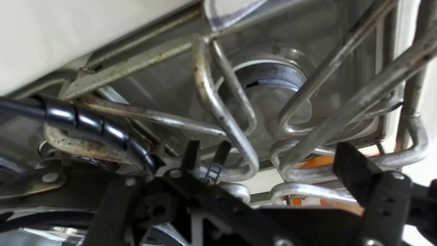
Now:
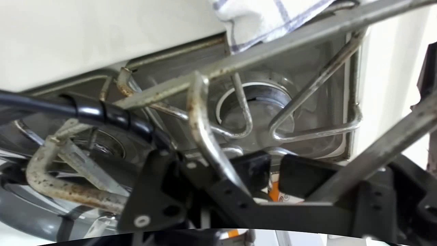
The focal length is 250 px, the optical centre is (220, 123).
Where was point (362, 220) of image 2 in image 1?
on the gripper
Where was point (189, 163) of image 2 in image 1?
on the gripper
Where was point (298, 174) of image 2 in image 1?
moved
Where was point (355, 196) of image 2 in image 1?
on the gripper
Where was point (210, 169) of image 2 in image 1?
on the gripper
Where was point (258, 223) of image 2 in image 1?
on the gripper
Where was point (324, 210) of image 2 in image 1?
on the gripper
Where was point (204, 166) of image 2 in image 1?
on the gripper
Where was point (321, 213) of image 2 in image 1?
on the gripper
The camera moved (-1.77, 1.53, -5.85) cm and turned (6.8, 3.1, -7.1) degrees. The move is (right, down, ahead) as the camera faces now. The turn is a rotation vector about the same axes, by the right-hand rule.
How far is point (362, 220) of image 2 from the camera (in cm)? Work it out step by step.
Same point in image 1: it moves with the camera, so can't triangulate
Depth ≈ 7.9 cm
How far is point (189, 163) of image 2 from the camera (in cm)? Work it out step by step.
Same point in image 1: it moves with the camera, so can't triangulate
Depth ≈ 12.0 cm
